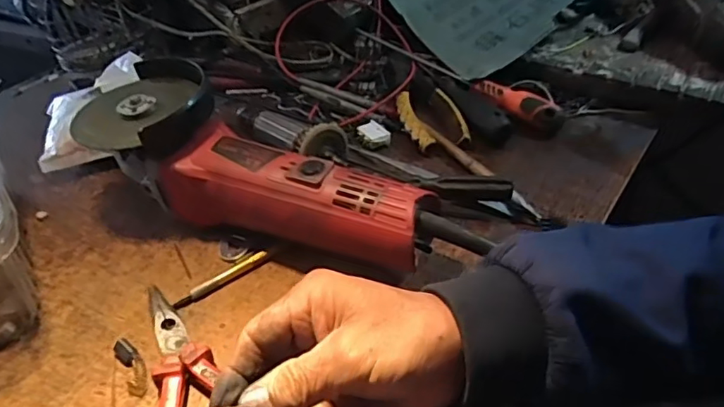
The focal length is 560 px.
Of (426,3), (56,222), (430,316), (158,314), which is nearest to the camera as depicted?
(430,316)

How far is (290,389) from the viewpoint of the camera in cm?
27.1

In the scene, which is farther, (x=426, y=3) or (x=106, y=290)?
(x=426, y=3)

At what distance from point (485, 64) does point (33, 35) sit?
732 millimetres

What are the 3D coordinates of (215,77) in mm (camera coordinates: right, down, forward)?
(-157, -134, 596)

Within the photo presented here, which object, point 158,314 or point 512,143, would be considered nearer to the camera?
point 158,314

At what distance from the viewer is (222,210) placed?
0.404 m

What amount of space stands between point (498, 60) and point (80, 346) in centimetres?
42.9

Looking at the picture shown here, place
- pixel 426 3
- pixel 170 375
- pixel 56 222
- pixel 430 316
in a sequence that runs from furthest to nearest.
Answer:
pixel 426 3 > pixel 56 222 > pixel 170 375 > pixel 430 316

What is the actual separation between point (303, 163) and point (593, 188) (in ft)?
0.806

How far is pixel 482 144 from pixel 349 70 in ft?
0.631

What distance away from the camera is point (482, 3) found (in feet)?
1.943

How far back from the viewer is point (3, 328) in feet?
1.182

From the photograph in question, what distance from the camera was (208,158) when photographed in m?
0.399

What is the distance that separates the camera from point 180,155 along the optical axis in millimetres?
401

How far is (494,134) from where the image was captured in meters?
0.502

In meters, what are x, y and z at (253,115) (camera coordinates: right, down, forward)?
(-0.102, -0.082, 0.524)

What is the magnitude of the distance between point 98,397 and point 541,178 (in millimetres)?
366

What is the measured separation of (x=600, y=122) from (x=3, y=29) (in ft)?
2.996

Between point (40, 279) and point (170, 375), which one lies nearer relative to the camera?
point (170, 375)

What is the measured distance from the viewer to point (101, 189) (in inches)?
19.02

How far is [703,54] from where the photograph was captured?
20.83 inches

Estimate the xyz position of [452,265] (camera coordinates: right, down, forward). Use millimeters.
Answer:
(65, 45, 402)
